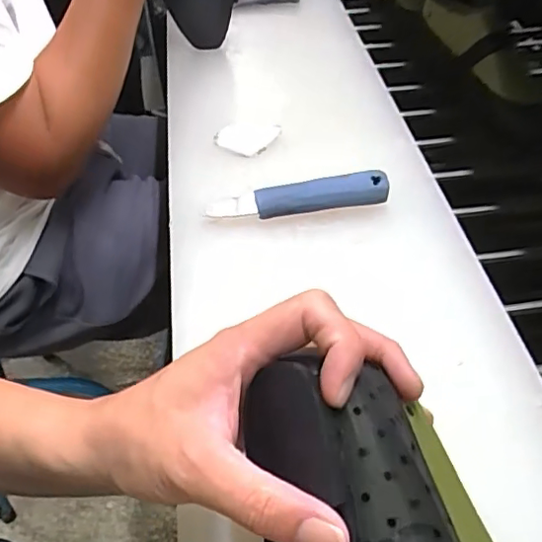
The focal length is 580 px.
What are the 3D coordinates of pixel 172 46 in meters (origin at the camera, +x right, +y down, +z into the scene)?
(-0.129, -0.293, 0.759)

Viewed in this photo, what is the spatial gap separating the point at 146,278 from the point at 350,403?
1.502 ft

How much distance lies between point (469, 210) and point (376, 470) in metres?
0.401

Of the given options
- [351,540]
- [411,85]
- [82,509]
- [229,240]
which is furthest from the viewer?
[82,509]

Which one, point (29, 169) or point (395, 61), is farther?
point (395, 61)

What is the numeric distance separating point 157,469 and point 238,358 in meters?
0.060

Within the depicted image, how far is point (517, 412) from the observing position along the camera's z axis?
0.376 m

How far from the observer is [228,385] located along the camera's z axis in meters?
0.270

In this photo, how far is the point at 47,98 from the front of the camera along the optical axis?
0.508m

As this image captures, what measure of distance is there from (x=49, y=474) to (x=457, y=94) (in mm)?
628

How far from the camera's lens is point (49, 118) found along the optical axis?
0.508 m

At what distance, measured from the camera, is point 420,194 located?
0.505 m

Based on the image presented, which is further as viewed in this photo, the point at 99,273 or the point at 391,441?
the point at 99,273

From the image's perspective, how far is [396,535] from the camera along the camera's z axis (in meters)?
0.235

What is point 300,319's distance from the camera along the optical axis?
0.269 metres

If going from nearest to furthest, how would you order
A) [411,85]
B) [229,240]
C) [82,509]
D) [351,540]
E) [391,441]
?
[351,540]
[391,441]
[229,240]
[411,85]
[82,509]

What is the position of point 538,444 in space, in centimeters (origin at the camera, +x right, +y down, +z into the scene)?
(17.0, 11.0, 36.8)

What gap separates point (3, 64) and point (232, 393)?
35.6cm

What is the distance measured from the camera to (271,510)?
23.1 centimetres

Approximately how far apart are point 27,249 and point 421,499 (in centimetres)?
50.5

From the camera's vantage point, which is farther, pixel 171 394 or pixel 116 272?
pixel 116 272

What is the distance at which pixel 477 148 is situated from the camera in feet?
2.316

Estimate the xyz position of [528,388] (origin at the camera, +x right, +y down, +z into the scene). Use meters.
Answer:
(0.167, 0.076, 0.375)
